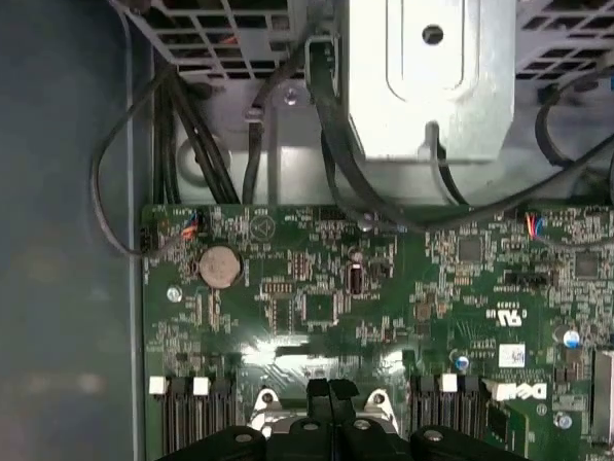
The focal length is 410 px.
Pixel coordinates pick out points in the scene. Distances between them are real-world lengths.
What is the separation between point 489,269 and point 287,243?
10.0 cm

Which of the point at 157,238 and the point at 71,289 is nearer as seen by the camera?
the point at 71,289

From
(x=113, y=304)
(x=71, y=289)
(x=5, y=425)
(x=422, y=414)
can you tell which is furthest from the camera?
(x=422, y=414)

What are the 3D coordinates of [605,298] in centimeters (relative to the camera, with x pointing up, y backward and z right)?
(-3.4, -20.1, 14.8)

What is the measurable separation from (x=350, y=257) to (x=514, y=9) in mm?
118

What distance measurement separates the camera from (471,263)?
201mm

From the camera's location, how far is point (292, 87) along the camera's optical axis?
0.209 meters

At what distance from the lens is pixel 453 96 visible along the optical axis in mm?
118

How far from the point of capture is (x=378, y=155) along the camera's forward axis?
11.9 centimetres

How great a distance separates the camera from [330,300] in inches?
7.93

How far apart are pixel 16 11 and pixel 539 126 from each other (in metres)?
0.205

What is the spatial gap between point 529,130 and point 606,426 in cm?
15.1

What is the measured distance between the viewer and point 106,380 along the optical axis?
17.1 cm

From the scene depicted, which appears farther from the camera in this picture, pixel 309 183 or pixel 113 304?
pixel 309 183

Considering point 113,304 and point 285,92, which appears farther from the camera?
point 285,92

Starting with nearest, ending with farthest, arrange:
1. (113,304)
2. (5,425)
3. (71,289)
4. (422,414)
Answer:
(5,425)
(71,289)
(113,304)
(422,414)

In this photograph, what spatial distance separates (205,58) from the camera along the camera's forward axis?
0.179m

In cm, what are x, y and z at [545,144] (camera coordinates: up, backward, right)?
(3.9, -18.8, 11.0)

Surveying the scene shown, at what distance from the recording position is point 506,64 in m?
0.118

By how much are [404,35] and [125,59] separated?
0.134m

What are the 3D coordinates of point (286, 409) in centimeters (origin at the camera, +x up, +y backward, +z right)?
(-8.9, -20.0, -1.0)

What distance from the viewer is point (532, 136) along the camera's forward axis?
0.213m

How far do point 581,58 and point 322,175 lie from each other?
12.5cm
